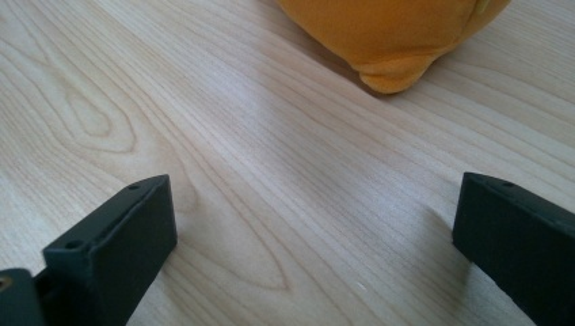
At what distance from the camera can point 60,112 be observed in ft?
0.40

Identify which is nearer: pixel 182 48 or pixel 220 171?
pixel 220 171

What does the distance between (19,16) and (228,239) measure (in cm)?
15.9

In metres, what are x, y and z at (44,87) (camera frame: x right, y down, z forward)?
(-0.105, -0.033, 0.127)

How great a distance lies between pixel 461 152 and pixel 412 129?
2.0 centimetres

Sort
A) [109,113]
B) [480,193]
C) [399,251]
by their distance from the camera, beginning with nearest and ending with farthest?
[480,193]
[399,251]
[109,113]

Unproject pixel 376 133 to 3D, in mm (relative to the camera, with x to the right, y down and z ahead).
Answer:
(36, -12, 117)

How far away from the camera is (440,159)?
0.11 metres

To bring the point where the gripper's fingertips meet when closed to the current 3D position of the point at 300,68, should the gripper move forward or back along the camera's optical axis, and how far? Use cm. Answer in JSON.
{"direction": "forward", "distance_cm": 2.0}

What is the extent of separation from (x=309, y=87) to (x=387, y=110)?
0.03 metres

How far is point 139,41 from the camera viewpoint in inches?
5.52

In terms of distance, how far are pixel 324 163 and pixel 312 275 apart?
40mm

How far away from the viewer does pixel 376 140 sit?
11.5 cm

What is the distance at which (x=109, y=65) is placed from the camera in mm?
133

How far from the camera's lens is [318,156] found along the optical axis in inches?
4.40

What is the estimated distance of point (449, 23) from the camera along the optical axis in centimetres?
9.3

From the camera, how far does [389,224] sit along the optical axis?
100 mm

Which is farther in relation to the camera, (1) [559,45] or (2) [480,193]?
(1) [559,45]

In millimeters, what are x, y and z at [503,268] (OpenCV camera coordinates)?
(52, 25, 69)

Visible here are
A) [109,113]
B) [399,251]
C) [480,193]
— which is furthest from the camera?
[109,113]

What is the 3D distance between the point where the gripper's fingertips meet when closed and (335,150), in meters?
0.02

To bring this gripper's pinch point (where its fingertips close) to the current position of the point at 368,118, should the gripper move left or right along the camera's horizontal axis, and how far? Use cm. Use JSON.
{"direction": "right", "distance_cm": 2.4}

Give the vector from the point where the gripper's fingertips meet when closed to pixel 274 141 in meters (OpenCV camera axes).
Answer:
(-0.014, -0.017, 0.003)

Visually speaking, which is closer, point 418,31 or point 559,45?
point 418,31

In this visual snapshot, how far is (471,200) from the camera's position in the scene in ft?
0.26

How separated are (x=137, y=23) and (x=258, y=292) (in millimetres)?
139
